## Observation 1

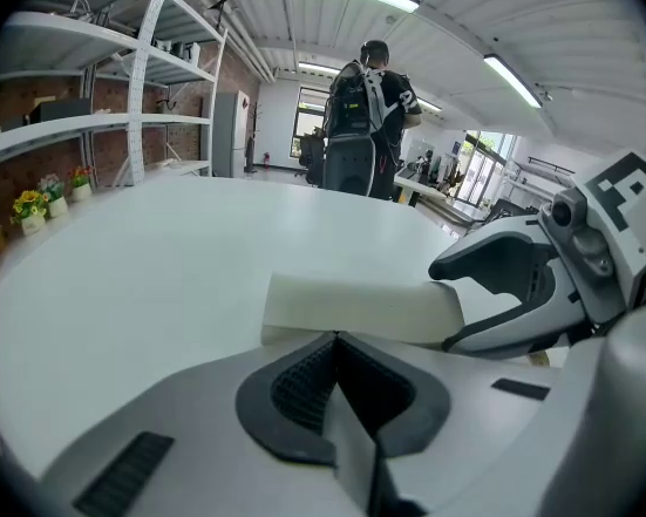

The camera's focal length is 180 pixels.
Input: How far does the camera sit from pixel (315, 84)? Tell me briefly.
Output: In camera coordinates, pixel (315, 84) has a depth of 11.6 feet.
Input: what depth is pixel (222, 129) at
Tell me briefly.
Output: Pixel (222, 129) appears at a camera distance of 6.6 feet.
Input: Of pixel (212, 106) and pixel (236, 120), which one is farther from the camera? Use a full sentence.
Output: As for pixel (236, 120) and pixel (212, 106), the farther away is pixel (236, 120).
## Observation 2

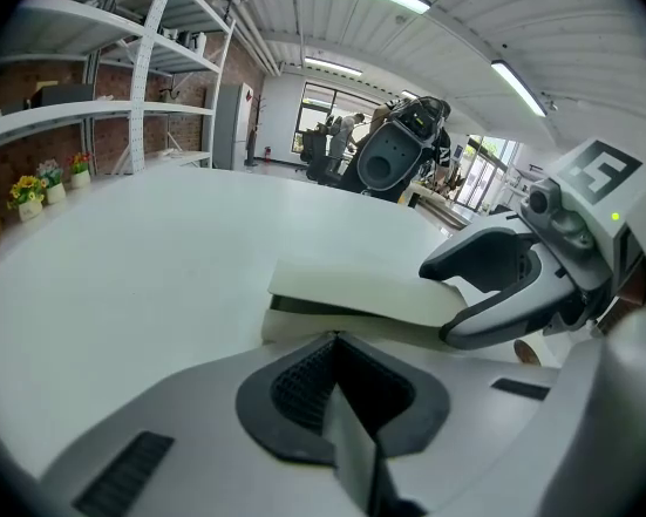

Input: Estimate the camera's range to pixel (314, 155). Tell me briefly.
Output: The camera sees pixel (314, 155) at a depth of 7.4 feet.
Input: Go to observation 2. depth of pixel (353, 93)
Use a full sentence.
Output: From where the picture was taken, pixel (353, 93) is about 11.9 feet away.
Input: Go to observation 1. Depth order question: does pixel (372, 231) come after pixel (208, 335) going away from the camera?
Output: Yep.
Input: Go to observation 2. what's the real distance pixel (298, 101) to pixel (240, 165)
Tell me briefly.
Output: The distance of pixel (298, 101) from pixel (240, 165) is about 9.4 feet.
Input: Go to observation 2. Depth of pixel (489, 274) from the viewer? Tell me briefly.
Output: The picture puts pixel (489, 274) at a depth of 0.5 feet.
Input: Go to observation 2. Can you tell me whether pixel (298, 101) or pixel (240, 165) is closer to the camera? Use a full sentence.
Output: Of pixel (298, 101) and pixel (240, 165), nearest the camera position is pixel (240, 165).
